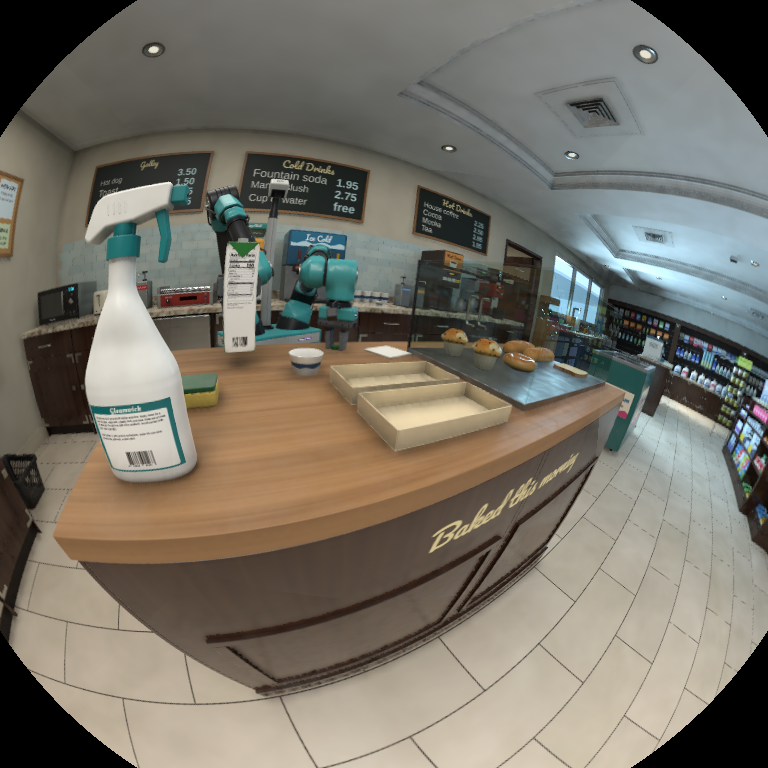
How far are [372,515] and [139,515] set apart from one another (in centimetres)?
22.0

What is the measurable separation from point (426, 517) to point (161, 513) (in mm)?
274

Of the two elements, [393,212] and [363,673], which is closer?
[363,673]

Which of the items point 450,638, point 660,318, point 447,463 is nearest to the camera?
point 447,463

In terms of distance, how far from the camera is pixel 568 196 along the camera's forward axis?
2.149 meters

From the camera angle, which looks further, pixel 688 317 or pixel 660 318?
pixel 660 318

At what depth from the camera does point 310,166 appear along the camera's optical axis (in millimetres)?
1950

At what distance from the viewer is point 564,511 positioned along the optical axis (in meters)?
0.810

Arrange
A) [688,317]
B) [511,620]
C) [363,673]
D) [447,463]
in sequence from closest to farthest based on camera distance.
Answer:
1. [447,463]
2. [363,673]
3. [511,620]
4. [688,317]

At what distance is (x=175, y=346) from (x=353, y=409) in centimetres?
183.5

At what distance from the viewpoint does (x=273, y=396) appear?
415mm

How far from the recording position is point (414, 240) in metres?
2.769

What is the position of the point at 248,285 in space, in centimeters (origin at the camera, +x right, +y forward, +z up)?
(-26.4, 46.9, 19.2)

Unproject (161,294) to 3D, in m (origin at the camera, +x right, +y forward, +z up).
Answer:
(-1.619, 1.468, 0.651)

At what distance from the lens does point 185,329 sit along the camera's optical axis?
5.038 feet

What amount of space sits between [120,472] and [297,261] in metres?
2.145

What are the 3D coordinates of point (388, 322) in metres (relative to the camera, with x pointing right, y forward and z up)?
(0.038, 2.262, 0.514)

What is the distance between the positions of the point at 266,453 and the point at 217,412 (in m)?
0.130

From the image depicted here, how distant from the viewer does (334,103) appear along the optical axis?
1292mm

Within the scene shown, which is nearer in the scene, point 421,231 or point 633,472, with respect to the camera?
point 633,472

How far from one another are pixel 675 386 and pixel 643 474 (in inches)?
234.36

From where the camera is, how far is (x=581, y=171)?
169.7 centimetres

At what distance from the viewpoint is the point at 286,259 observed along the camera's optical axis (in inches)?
76.50
